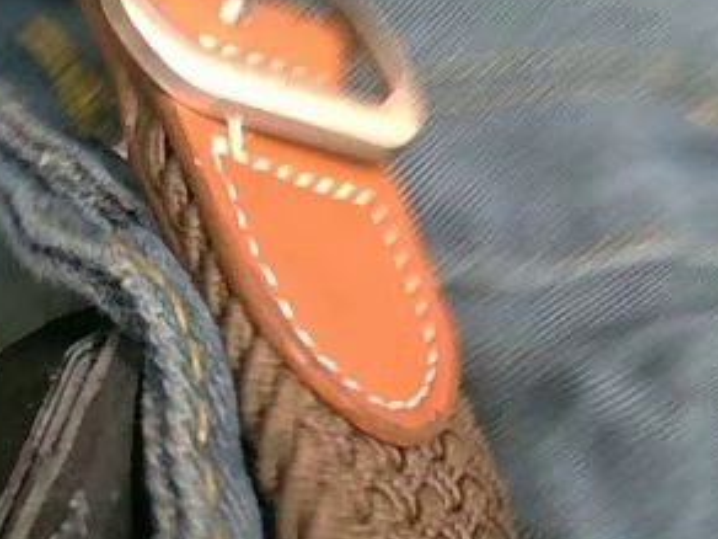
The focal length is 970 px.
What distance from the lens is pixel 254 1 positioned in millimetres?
112

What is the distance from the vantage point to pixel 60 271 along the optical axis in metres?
0.083

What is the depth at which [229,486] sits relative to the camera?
0.078 metres

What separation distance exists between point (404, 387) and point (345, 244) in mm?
16

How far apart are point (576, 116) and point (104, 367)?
11.4 centimetres

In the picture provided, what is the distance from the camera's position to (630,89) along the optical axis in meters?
0.180

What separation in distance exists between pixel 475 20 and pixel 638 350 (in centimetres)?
6.6

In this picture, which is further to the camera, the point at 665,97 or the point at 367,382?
the point at 665,97

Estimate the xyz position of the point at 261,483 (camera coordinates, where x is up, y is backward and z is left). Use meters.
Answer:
(-0.018, -0.081, 0.008)

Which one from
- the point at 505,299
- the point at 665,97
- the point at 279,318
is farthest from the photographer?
the point at 665,97

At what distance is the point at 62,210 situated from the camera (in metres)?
0.088

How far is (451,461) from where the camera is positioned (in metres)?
0.096

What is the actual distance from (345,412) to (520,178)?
0.074 metres

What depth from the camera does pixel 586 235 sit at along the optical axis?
152mm

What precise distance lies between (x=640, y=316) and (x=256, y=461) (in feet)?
0.272

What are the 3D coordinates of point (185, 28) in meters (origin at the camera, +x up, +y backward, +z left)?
(0.024, -0.097, 0.017)

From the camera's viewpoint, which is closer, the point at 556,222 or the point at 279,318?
the point at 279,318

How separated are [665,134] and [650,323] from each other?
1.85 inches

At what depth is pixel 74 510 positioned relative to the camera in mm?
66

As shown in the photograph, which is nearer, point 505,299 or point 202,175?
point 202,175

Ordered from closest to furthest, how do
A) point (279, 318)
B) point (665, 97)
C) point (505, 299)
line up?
point (279, 318) < point (505, 299) < point (665, 97)

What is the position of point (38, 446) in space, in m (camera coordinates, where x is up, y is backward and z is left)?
(-0.012, -0.066, 0.022)

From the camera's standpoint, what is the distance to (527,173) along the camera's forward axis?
0.505 ft
